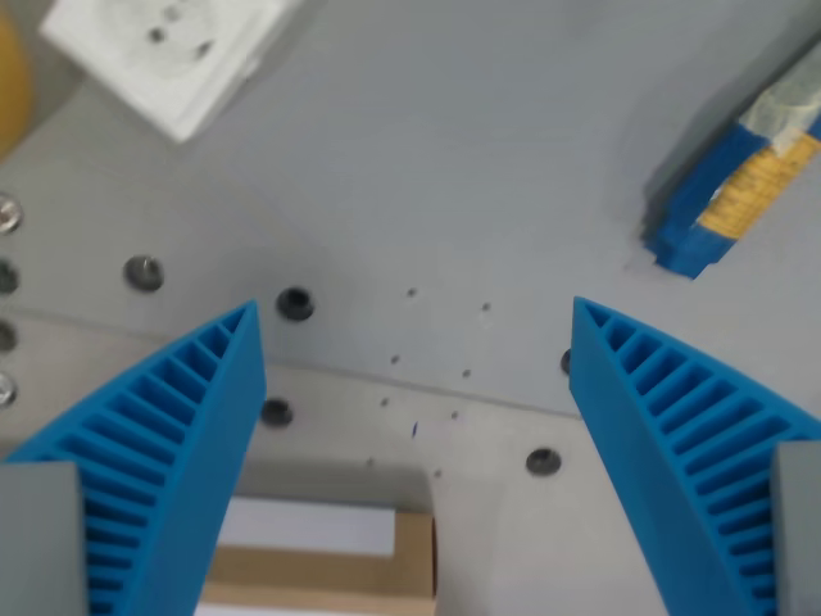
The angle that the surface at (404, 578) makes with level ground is 89°.
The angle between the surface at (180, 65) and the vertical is 57°.
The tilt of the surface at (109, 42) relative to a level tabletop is 27°.
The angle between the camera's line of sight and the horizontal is 65°.
